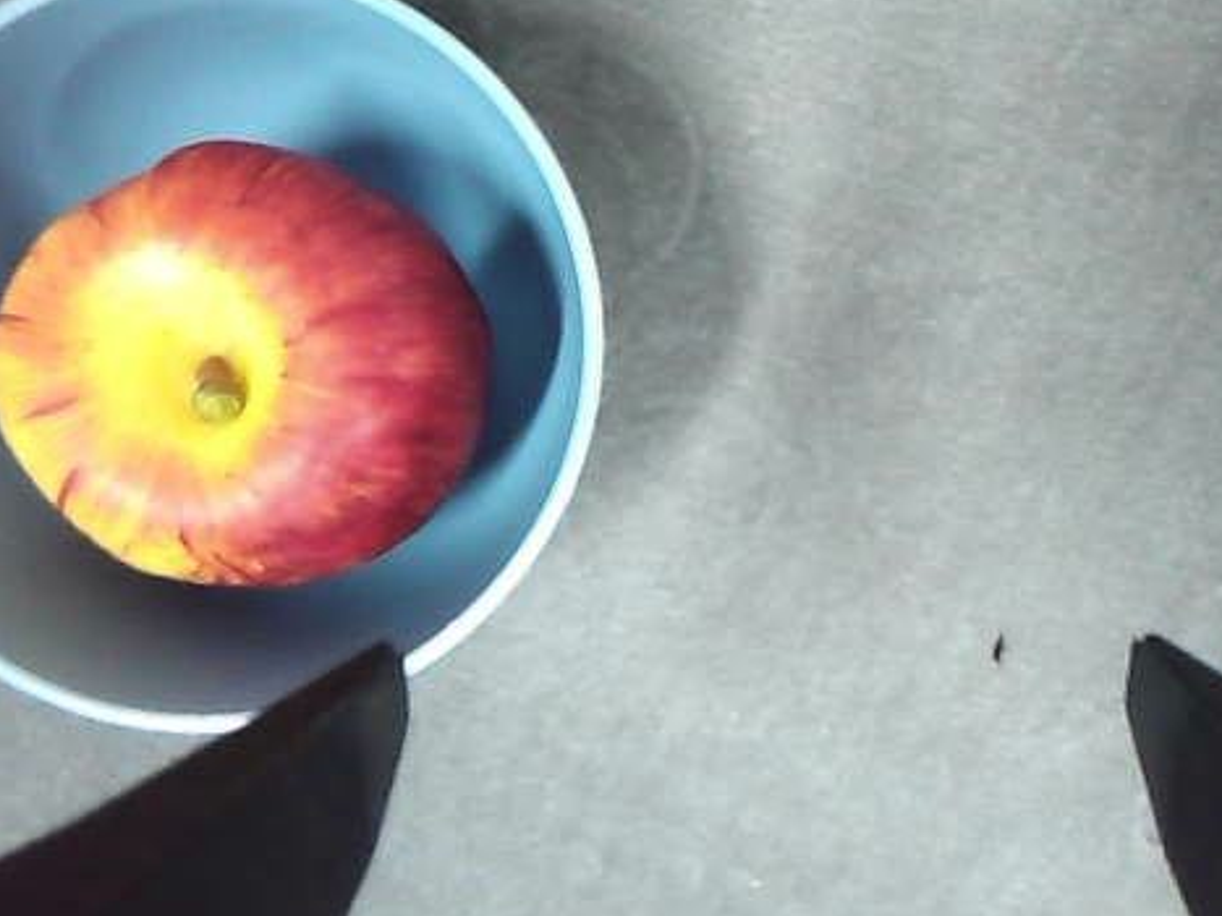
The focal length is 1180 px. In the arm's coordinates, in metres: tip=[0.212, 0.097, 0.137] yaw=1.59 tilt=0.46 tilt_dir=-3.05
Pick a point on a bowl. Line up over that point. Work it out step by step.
Bowl: at (228, 32)
Where the gripper would land: (787, 588)
Offset right in the image ≈ -0.098 m
Offset up in the image ≈ 0.098 m
Image right, in the arm's axes = (cos(yaw), sin(yaw)) = (cos(1.59), sin(1.59)) = (-0.019, 1.000)
Image up, in the arm's axes = (-sin(yaw), cos(yaw)) = (-1.000, -0.019)
Move = offset right × image right + offset up × image up = -0.098 × (-0.019, 1.000) + 0.098 × (-1.000, -0.019) = (-0.096, -0.100) m
Goal = tip + move = (0.212, 0.097) + (-0.096, -0.100) = (0.116, -0.003) m
Length of the move = √((-0.096)² + (-0.100)²) = 0.139 m
Lined up to begin with (within 0.02 m)? 0.139 ≥ 0.02, so no
